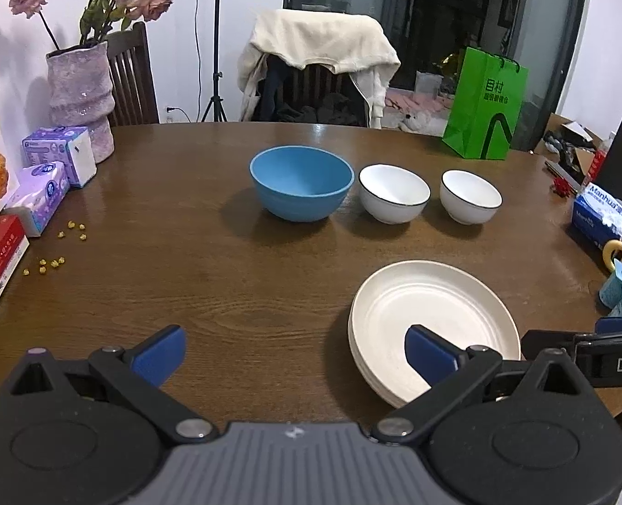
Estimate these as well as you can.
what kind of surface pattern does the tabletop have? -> brown wood grain
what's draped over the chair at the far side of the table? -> A cream-colored cloth or garment is draped over the chair back.
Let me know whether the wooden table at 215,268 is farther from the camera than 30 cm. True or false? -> True
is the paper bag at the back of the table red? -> no, it's green
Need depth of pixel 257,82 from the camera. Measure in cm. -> 131.4
